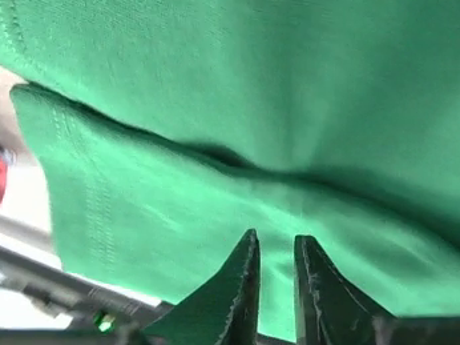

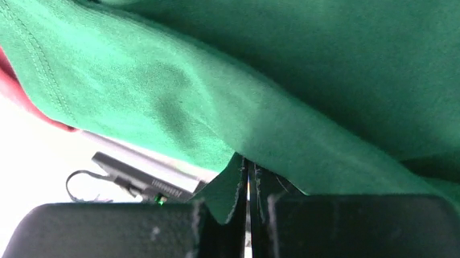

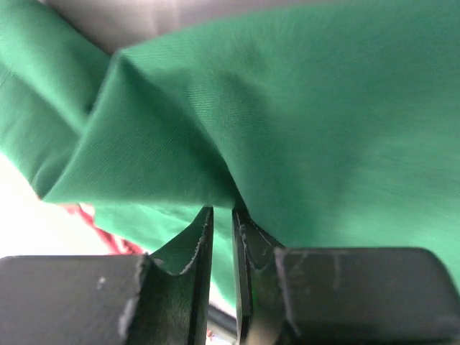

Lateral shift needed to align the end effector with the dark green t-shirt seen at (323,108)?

Right 3cm.

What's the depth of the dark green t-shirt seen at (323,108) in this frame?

9cm.

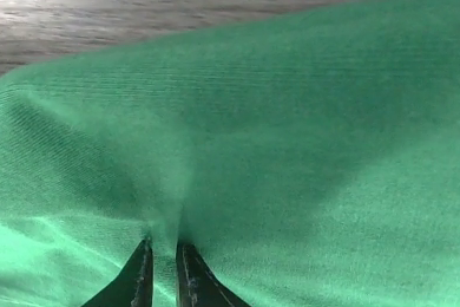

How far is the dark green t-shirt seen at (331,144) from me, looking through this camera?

9cm.

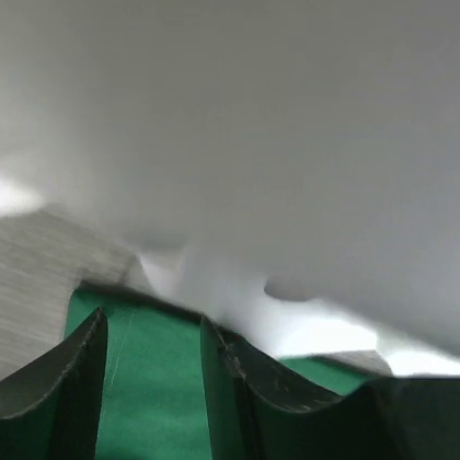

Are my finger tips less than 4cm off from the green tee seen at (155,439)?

No.

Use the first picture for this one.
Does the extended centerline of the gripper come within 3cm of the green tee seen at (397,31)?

No.

